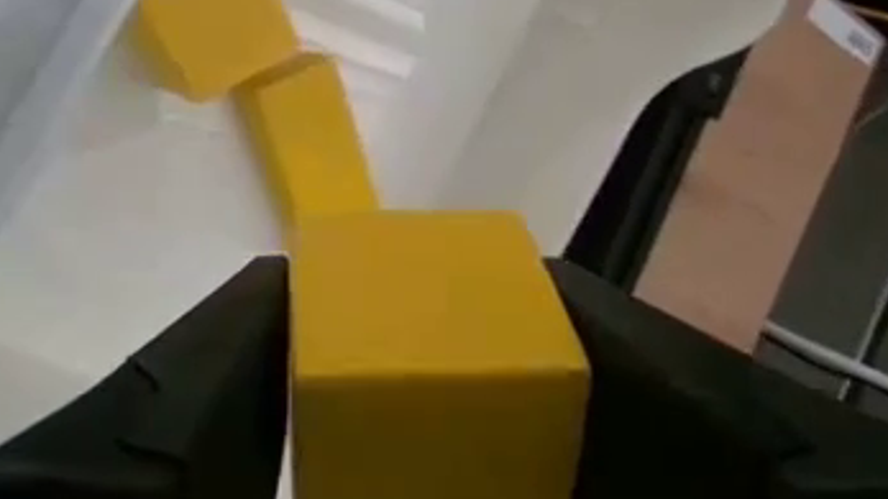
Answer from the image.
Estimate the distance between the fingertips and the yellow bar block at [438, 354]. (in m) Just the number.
0.026
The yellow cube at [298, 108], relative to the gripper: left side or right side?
left
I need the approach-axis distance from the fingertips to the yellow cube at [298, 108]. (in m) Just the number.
0.119
